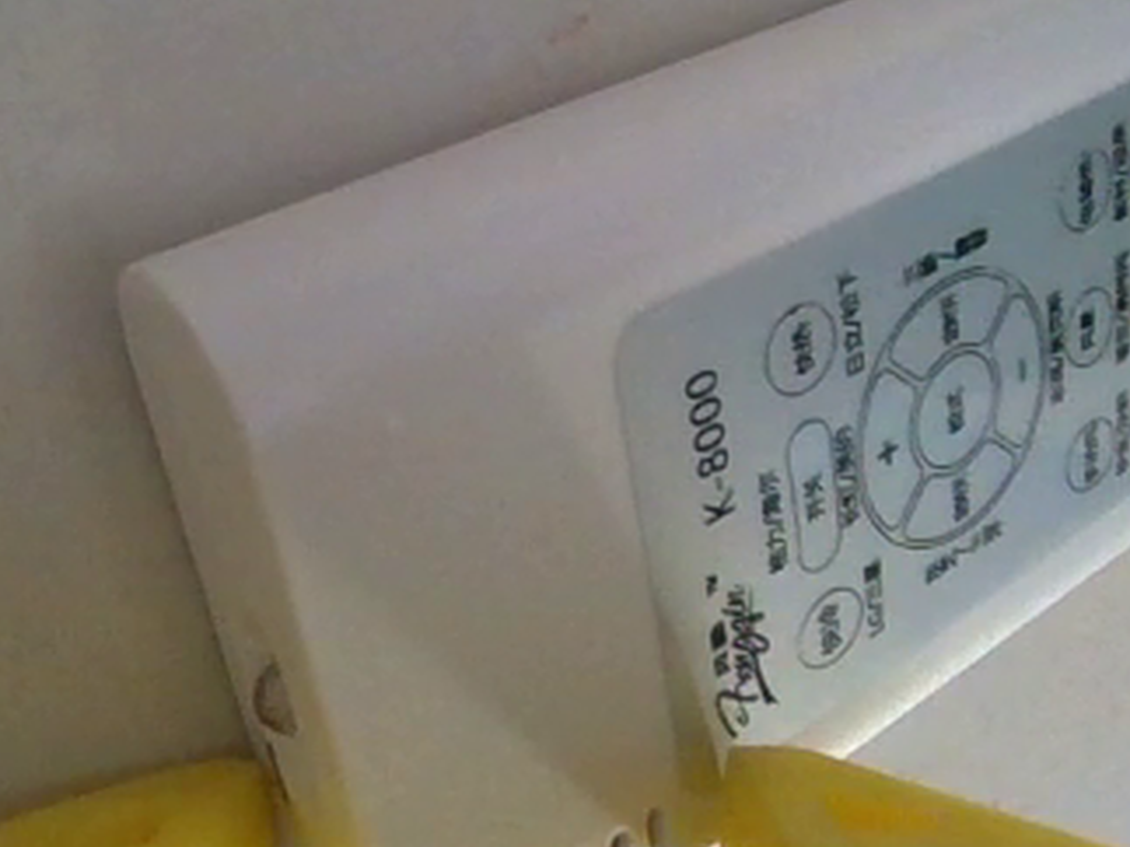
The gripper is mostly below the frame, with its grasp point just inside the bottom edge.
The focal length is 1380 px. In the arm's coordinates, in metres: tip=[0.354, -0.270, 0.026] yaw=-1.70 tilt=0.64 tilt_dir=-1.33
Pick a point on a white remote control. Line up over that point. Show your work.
White remote control: pixel (495, 516)
Where the gripper would land: (486, 814)
Offset right in the picture ≈ -0.005 m
Offset up in the picture ≈ 0.026 m
Picture right, in the arm's axes = (cos(yaw), sin(yaw)) = (cos(-1.70), sin(-1.70)) = (-0.129, -0.992)
Picture up, in the arm's axes = (-sin(yaw), cos(yaw)) = (0.992, -0.129)
Move = offset right × picture right + offset up × picture up = -0.005 × (-0.129, -0.992) + 0.026 × (0.992, -0.129) = (0.026, 0.002) m
Goal = tip + move = (0.354, -0.270) + (0.026, 0.002) = (0.380, -0.268) m
Distance to move = √(0.026² + 0.002²) = 0.026 m
Lined up before moving (within 0.02 m)? 0.026 ≥ 0.02, so no
